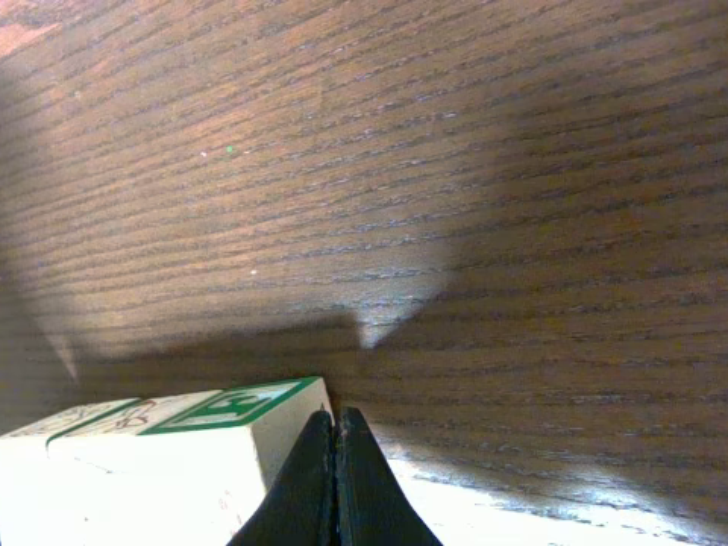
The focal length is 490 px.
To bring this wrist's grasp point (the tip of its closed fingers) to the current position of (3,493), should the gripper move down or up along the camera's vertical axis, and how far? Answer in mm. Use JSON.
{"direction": "down", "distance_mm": 20}

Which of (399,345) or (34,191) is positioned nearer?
(399,345)

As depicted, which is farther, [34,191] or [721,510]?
[34,191]

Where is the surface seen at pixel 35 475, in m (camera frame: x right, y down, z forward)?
(-0.076, 0.047, 0.108)

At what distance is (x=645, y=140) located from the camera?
81 mm

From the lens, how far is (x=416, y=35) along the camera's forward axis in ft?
0.306

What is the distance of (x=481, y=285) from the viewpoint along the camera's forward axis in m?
0.094

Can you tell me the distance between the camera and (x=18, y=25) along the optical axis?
0.138 meters

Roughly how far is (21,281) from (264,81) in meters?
0.108

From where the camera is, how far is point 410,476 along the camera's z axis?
0.104 m

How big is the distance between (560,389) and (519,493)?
0.88 inches

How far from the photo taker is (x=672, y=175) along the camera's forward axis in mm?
80

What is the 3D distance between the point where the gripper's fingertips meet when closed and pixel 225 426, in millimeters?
20

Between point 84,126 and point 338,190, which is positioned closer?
point 338,190

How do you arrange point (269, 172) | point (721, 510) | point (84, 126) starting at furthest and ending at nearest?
point (84, 126) > point (269, 172) > point (721, 510)

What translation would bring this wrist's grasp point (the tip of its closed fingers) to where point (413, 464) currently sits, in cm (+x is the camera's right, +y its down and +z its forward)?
(1.8, 0.5, 0.8)

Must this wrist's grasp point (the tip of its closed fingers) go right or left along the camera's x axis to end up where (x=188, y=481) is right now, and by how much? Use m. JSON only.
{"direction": "left", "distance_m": 0.025}

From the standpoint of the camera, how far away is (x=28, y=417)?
15.5cm

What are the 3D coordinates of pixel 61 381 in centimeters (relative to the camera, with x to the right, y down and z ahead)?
(-9.5, 3.4, 14.6)

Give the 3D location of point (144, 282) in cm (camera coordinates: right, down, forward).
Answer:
(-5.9, 0.3, 12.8)

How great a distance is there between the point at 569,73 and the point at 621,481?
2.76 inches

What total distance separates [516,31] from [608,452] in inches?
2.94

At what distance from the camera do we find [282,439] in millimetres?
91

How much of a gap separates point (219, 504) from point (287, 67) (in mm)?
89

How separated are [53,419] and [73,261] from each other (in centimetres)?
4.5

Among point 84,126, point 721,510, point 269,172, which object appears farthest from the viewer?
point 84,126

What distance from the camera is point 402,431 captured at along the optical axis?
0.338 feet
